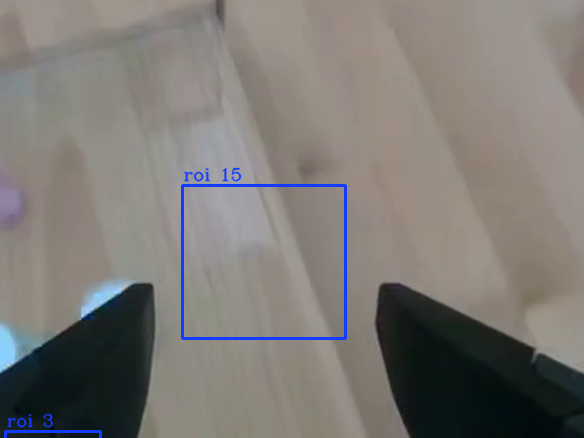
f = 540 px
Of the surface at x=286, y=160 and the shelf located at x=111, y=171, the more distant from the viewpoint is the surface at x=286, y=160.
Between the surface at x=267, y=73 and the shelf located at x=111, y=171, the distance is thirteen centimetres.
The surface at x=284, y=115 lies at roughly thirty-four centimetres from the camera.
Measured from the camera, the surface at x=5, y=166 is twenty-seven centimetres away.
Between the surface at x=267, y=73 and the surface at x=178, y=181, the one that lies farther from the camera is the surface at x=267, y=73.
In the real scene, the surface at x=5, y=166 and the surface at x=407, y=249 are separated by twenty-three centimetres, point to point.
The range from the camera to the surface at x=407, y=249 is thirty-three centimetres.
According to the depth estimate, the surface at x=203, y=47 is thirty centimetres from the camera.
